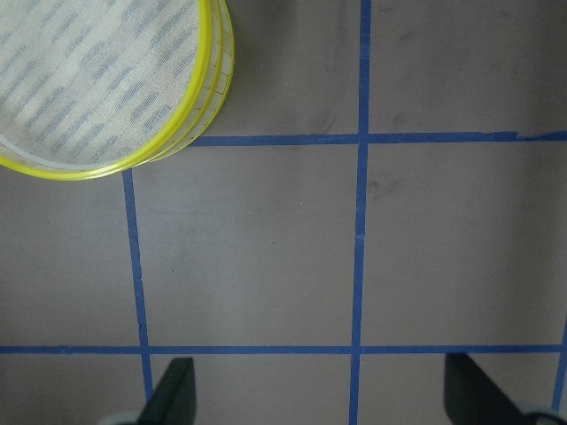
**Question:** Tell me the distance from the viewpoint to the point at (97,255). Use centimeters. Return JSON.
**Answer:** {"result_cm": 44.9}

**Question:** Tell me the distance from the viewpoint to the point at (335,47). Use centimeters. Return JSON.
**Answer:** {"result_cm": 39.3}

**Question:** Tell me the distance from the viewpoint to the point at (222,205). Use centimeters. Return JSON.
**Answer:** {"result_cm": 43.3}

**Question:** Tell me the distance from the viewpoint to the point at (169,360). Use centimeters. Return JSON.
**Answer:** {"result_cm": 47.8}

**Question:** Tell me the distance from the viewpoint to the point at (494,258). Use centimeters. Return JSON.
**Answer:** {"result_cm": 44.0}

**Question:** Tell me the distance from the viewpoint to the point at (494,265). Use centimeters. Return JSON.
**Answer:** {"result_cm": 44.2}

